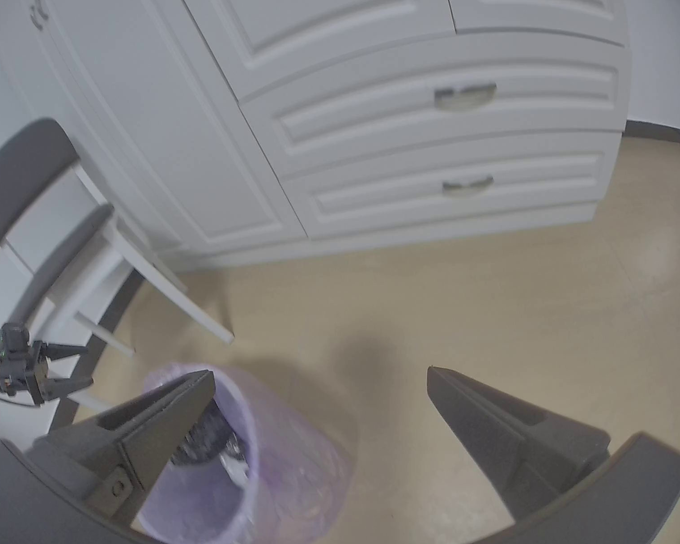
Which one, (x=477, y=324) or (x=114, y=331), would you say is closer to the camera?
(x=477, y=324)

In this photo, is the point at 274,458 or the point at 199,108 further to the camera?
the point at 199,108

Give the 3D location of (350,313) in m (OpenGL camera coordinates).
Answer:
(0.024, -0.095, -0.537)

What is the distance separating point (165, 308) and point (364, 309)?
30.46 inches

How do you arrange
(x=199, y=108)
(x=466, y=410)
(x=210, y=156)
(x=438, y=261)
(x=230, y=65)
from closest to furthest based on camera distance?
(x=466, y=410)
(x=230, y=65)
(x=199, y=108)
(x=210, y=156)
(x=438, y=261)

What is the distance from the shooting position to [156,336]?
0.675m

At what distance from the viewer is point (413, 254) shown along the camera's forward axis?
1.929 ft

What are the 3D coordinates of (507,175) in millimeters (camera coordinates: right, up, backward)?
(354, 193, -408)

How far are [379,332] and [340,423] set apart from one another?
0.196m

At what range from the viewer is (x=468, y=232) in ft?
1.821

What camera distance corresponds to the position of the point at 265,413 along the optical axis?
0.219m

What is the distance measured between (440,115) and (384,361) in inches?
18.33

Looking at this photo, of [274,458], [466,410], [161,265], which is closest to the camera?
[466,410]

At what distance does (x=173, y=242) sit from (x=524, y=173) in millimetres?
1050

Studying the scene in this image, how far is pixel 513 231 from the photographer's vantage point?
525mm

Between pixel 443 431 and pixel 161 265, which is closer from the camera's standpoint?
pixel 443 431

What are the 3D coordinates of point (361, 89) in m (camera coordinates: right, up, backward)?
(0.043, 0.306, -0.326)

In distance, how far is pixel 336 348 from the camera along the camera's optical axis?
1.605ft

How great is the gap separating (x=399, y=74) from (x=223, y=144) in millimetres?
376

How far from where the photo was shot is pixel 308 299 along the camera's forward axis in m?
0.597

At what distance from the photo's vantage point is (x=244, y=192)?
0.522 metres

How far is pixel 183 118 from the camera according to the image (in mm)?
368

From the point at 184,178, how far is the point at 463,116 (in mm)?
646
